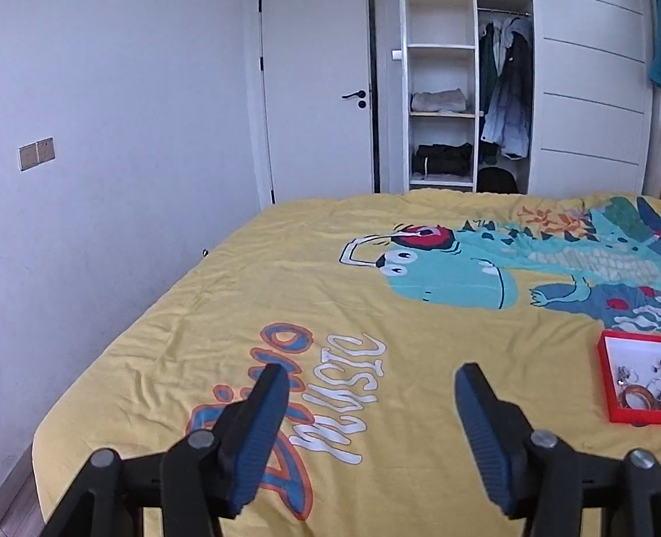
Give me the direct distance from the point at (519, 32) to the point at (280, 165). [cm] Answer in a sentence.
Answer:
The straight-line distance between the point at (519, 32) and the point at (280, 165) is 184.8 cm.
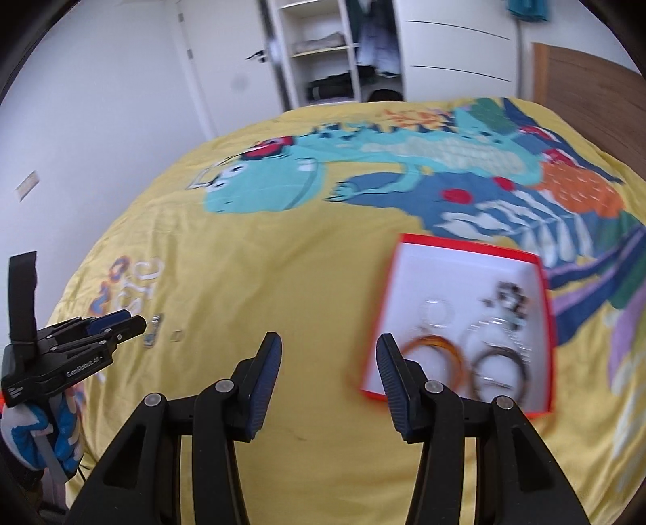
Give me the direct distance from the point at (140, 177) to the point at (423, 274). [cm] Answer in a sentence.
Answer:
The straight-line distance between the point at (140, 177) and the point at (423, 274) is 203.8 cm.
